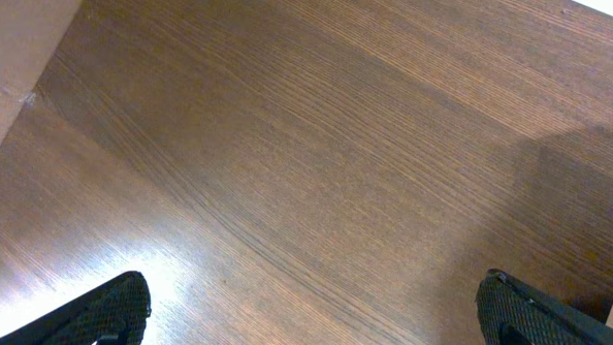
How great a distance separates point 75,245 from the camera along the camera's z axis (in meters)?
0.46

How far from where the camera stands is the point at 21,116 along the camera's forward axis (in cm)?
50.6

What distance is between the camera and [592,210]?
322 millimetres

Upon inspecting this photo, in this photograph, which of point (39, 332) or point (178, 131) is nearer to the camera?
point (39, 332)

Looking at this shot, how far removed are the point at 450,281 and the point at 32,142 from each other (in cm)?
59.3

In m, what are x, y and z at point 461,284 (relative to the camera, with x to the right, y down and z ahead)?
(0.163, 0.117, 0.345)

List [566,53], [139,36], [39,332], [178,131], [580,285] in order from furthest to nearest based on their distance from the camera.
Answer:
[139,36]
[178,131]
[566,53]
[580,285]
[39,332]

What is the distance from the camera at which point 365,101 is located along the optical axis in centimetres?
38.6

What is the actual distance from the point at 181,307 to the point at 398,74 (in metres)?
0.38

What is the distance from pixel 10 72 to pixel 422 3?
556mm

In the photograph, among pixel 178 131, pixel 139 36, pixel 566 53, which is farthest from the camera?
pixel 139 36

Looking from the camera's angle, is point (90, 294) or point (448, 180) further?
point (448, 180)

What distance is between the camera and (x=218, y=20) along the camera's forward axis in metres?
0.44

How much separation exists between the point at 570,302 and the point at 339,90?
0.32m

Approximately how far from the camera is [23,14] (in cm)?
45.3

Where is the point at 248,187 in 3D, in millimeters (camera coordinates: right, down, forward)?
(-70, 18, 411)

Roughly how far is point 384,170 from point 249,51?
0.23 m

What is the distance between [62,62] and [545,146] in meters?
0.64

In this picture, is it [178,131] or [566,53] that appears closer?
[566,53]

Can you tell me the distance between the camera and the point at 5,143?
508 mm

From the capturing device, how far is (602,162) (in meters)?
0.32

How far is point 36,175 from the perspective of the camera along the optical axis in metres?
0.49

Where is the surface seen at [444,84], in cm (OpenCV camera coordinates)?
(15.4, -9.8, 36.6)
